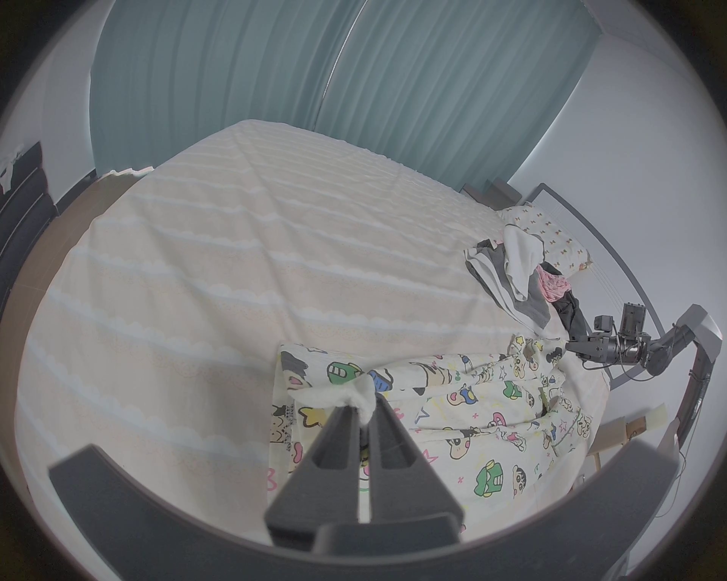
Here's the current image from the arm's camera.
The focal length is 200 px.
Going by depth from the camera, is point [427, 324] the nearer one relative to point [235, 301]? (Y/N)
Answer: N
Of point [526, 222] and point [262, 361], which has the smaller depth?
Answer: point [262, 361]
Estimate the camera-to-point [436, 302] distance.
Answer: about 31.9 cm
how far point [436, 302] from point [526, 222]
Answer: about 132.9 cm
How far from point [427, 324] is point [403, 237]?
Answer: about 21.2 cm
